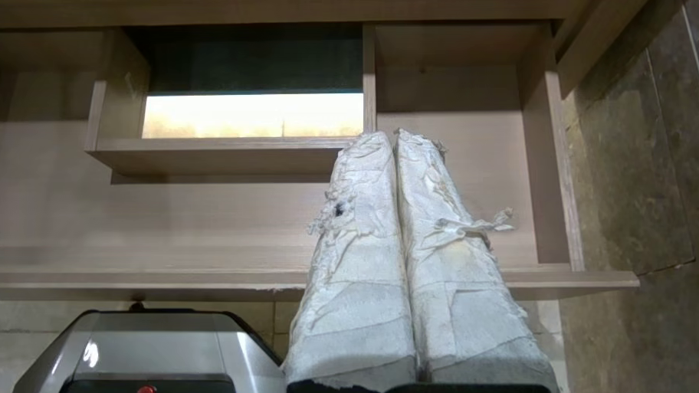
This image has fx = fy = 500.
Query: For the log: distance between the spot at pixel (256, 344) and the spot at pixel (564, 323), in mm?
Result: approximately 595 mm
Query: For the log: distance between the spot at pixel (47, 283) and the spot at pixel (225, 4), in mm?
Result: approximately 409 mm
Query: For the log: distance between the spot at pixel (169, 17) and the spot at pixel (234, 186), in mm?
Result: approximately 272 mm
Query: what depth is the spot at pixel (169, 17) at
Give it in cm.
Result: approximately 66.8 cm
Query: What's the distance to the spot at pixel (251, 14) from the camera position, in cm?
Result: approximately 66.6 cm
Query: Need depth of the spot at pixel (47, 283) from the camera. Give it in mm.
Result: approximately 575 mm
